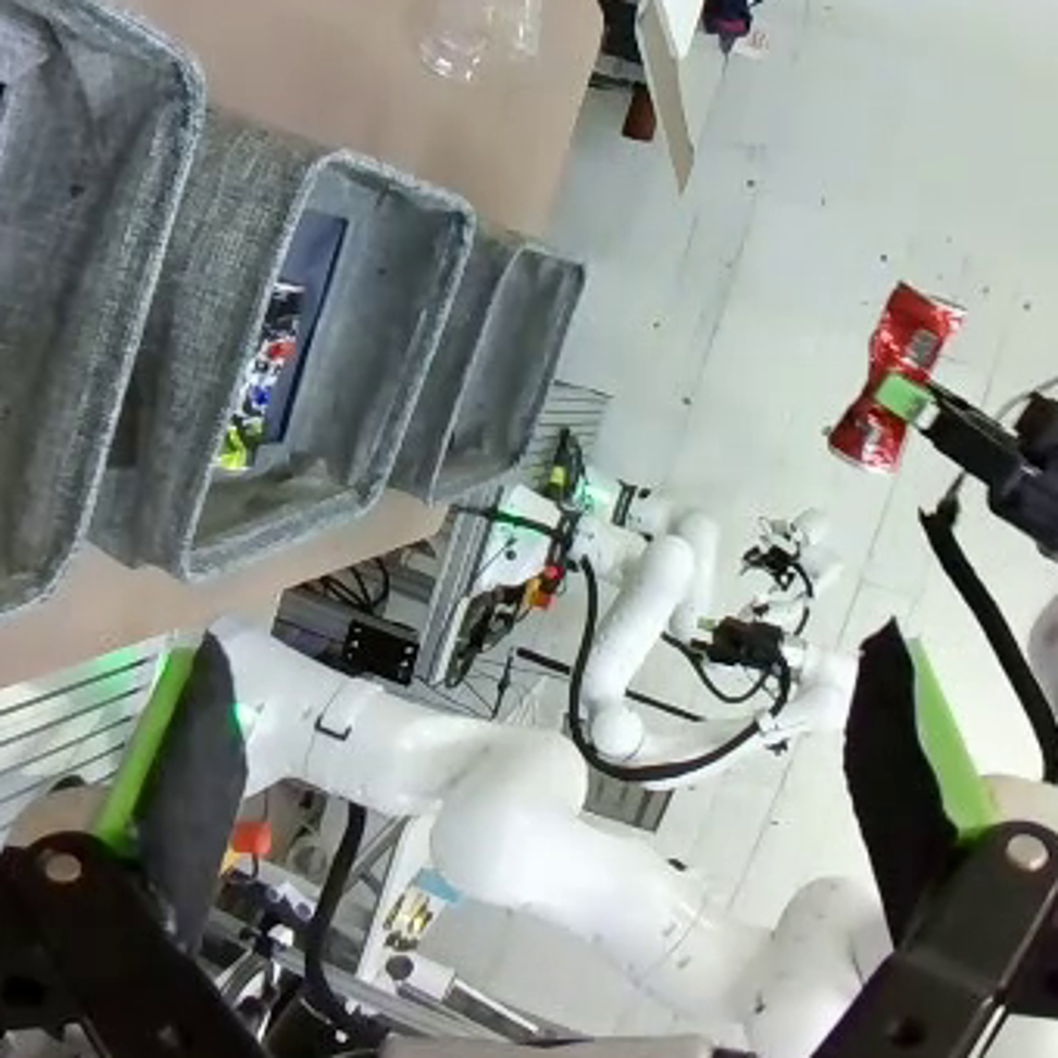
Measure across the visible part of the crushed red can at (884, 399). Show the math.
Actual span ≈ 12.1 cm
Edges: (856, 465), (930, 296)
Apparent span = √((930 - 856)² + (465 - 296)²) = 184 px
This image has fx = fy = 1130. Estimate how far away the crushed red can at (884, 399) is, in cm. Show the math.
Depth = focal length × actual span / apparent span = 1130 × 12.1 / 184 = 74.3 cm
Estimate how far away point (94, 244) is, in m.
0.428
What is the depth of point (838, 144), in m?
3.767
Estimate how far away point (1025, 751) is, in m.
3.506
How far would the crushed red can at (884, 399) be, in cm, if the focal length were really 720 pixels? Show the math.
Depth = focal length × actual span / apparent span = 720 × 12.1 / 184 = 47.3 cm
